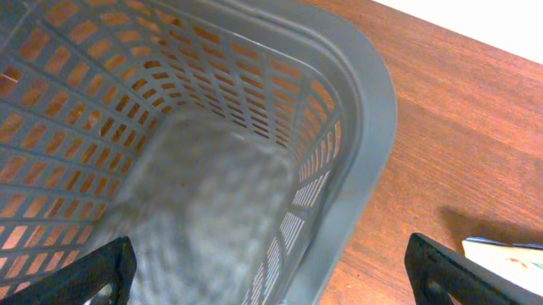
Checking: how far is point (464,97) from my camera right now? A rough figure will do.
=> Maybe 0.43 meters.
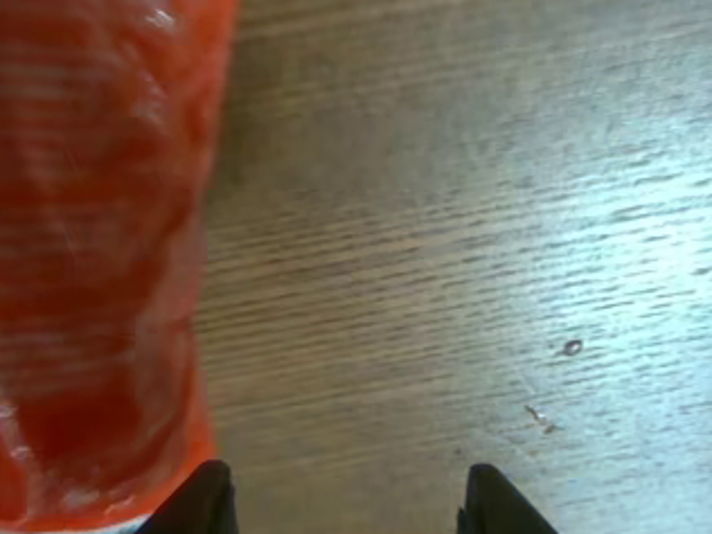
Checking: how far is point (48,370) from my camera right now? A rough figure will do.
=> Maybe 0.12 meters.
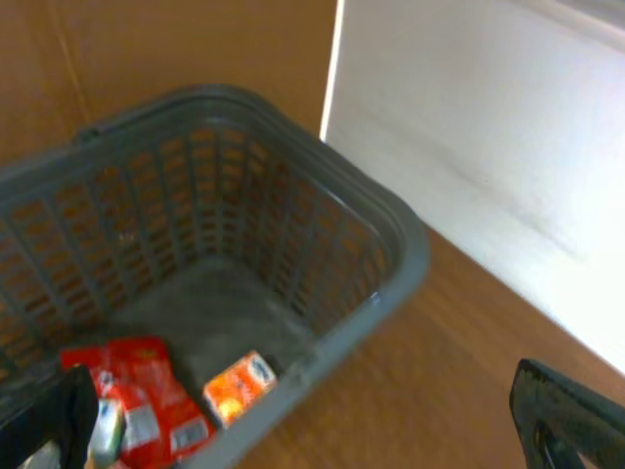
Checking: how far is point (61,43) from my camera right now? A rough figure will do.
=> Maybe 0.41 meters.
